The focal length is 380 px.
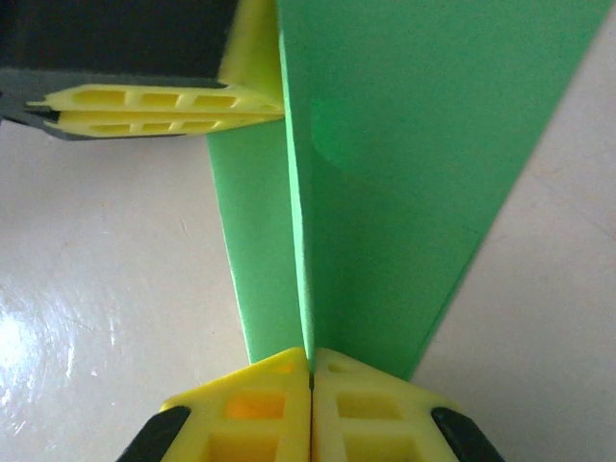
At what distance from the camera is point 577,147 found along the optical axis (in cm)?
8.2

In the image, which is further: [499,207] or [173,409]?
[499,207]

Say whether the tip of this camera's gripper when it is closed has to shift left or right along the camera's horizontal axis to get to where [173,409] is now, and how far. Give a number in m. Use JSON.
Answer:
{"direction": "left", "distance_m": 0.024}

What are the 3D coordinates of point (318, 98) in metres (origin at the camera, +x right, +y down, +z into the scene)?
(0.003, -0.038, 0.107)

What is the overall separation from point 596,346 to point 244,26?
3.74 inches

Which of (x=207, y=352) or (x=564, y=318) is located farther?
(x=207, y=352)

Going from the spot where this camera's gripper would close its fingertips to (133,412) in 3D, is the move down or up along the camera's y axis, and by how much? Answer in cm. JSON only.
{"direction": "down", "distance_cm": 2.6}

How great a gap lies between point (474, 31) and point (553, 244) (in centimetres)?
5.5

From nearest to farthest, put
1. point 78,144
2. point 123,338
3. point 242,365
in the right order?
point 242,365 → point 123,338 → point 78,144

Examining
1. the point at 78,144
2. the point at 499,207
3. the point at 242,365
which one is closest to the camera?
the point at 499,207

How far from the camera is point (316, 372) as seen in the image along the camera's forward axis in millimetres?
77

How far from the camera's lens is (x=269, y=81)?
0.084 meters

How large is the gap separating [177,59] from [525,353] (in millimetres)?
92

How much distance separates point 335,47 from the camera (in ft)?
0.351

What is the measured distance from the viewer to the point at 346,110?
104mm

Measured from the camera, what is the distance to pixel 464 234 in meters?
0.089

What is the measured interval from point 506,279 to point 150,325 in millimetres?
108

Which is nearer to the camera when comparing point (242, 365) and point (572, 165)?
point (572, 165)

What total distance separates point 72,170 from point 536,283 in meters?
0.169

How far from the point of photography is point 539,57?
8.7 cm

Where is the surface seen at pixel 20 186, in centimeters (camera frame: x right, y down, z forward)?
(-12.9, -2.0, 17.0)

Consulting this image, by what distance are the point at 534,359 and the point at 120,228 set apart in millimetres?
134

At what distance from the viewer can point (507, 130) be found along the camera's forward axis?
0.088 meters

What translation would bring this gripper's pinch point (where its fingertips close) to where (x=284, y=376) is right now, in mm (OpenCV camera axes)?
(-6, -5, -19)

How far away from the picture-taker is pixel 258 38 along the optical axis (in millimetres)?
76

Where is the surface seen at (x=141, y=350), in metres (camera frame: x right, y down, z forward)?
(-0.055, 0.040, 0.126)

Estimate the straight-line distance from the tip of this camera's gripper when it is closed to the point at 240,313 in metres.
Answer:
0.030
